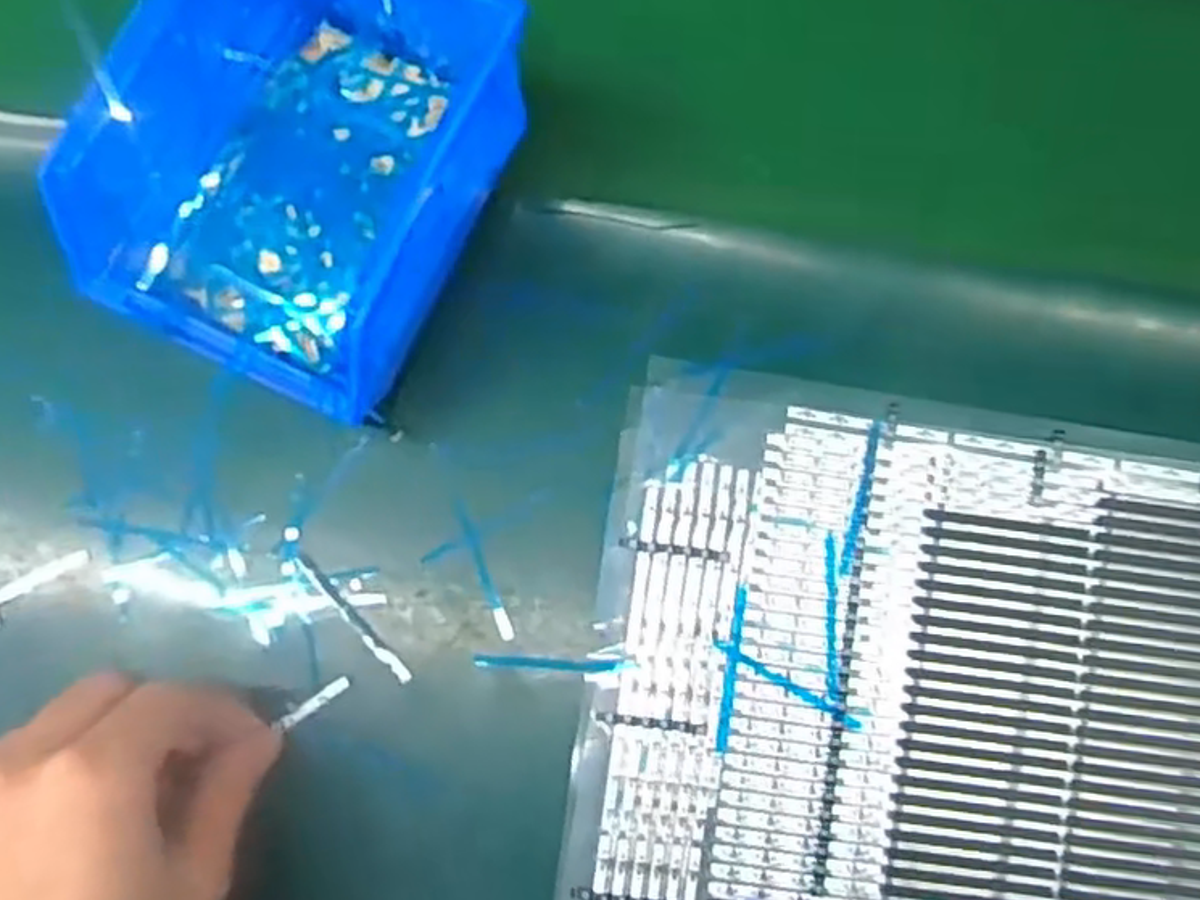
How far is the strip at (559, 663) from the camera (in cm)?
37.9
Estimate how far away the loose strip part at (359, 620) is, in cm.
37.7
